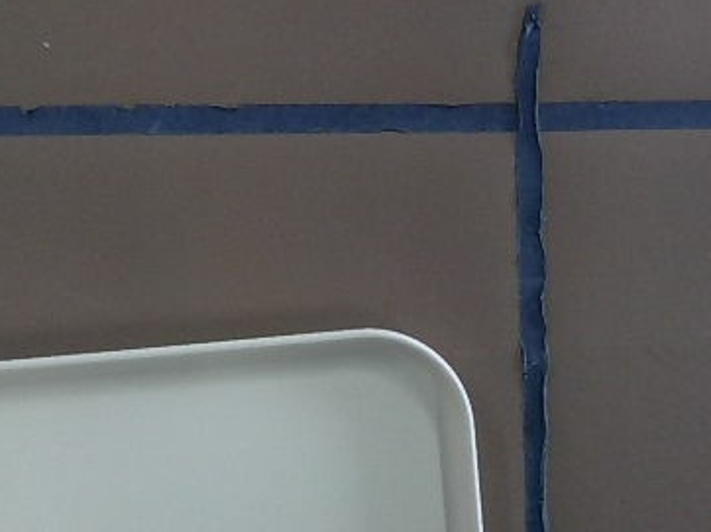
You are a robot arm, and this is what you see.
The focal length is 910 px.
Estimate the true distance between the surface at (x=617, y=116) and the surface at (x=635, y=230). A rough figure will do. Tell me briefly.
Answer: distance from the surface at (x=617, y=116) to the surface at (x=635, y=230) is roughly 4 centimeters
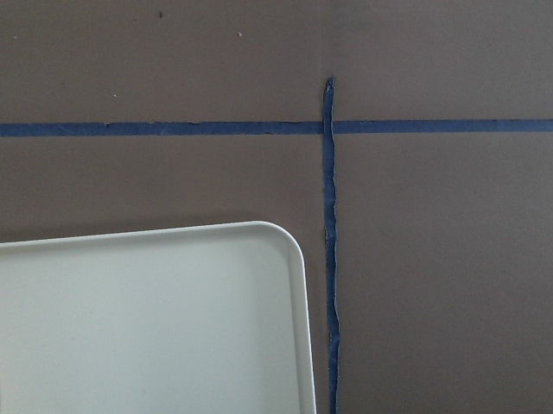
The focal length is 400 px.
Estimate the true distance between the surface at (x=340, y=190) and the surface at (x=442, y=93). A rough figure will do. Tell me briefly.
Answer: distance from the surface at (x=340, y=190) to the surface at (x=442, y=93) is roughly 11 centimeters
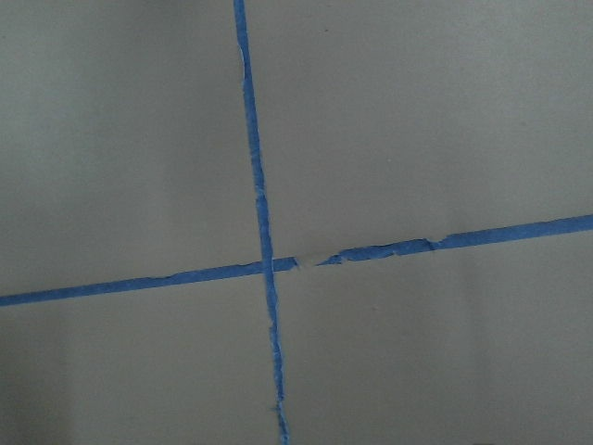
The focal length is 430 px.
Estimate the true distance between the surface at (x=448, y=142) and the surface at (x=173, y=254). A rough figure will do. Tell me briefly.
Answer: distance from the surface at (x=448, y=142) to the surface at (x=173, y=254) is roughly 24 centimeters
